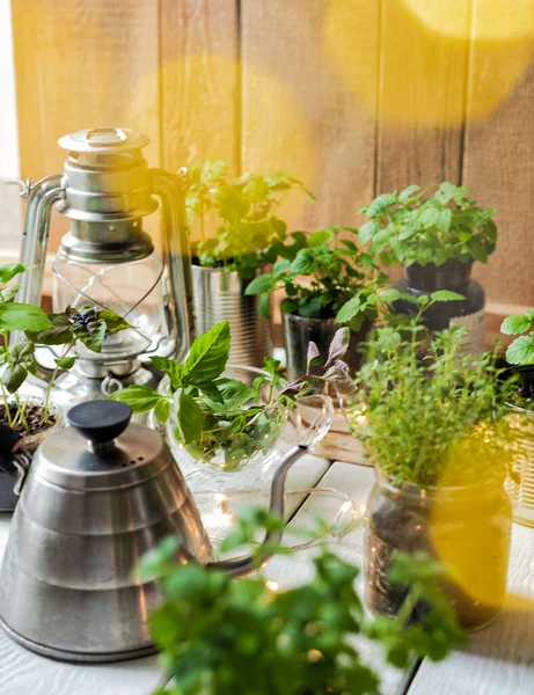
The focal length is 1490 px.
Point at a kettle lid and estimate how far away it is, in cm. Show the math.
Pixel: (101, 450)
Edges: (36, 454), (165, 445)
Apparent size = sqrt((165 - 36)**2 + (454 - 445)**2) = 129 px
Actual size ~ 9.0 cm
Depth = focal length * actual size / apparent size = 1490 * 9.0 / 129 = 104.0 cm
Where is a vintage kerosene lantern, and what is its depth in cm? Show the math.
Pixel: (112, 257)
Edges: (96, 130), (129, 382)
Apparent size = sqrt((129 - 96)**2 + (382 - 130)**2) = 254 px
Actual size ~ 23.1 cm
Depth = focal length * actual size / apparent size = 1490 * 23.1 / 254 = 135.5 cm
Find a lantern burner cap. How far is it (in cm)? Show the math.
Pixel: (103, 140)
Edges: (58, 141), (150, 140)
Apparent size = sqrt((150 - 58)**2 + (141 - 140)**2) = 92 px
Actual size ~ 8.1 cm
Depth = focal length * actual size / apparent size = 1490 * 8.1 / 92 = 131.2 cm
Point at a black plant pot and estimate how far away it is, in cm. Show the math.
Pixel: (450, 308)
Edges: (410, 265), (483, 331)
Apparent size = sqrt((483 - 410)**2 + (331 - 265)**2) = 98 px
Actual size ~ 8.8 cm
Depth = focal length * actual size / apparent size = 1490 * 8.8 / 98 = 133.8 cm
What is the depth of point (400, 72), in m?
1.483
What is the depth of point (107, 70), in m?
1.623
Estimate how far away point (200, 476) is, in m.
1.266
